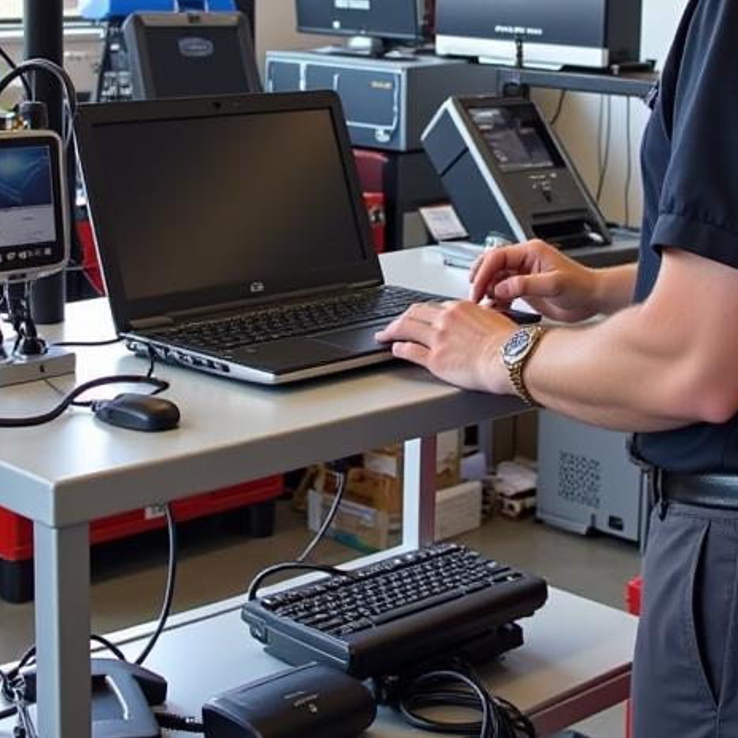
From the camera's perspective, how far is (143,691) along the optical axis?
2.07 m

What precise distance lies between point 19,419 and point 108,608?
6.96 feet

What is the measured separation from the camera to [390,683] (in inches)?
83.6

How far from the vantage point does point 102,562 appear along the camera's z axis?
4059 mm

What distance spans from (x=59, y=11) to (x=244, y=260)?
1.30 ft

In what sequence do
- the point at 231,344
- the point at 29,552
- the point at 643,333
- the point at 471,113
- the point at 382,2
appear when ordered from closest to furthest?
the point at 643,333
the point at 231,344
the point at 471,113
the point at 29,552
the point at 382,2

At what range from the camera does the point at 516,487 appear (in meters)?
4.50

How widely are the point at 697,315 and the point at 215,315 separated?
0.66 meters

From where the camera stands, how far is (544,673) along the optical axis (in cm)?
225

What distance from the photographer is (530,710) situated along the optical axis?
2146 millimetres

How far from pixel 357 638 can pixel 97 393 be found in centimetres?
48

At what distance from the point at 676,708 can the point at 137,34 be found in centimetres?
115

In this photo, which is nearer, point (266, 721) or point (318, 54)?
point (266, 721)

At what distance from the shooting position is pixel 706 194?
4.80 ft

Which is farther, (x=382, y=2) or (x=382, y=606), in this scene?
(x=382, y=2)

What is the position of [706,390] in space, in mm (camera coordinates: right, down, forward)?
(289, 18, 1512)

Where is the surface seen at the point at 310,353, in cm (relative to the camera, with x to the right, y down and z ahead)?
(-6, -2, 187)

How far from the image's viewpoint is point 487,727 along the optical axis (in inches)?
79.7

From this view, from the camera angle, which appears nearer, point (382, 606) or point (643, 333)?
point (643, 333)

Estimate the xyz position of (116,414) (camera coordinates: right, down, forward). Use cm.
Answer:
(-24, 4, 169)

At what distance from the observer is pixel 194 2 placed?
423cm

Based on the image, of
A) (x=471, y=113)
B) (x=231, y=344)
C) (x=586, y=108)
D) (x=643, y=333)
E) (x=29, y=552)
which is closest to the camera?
(x=643, y=333)

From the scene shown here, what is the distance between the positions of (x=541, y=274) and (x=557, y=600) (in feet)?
2.26
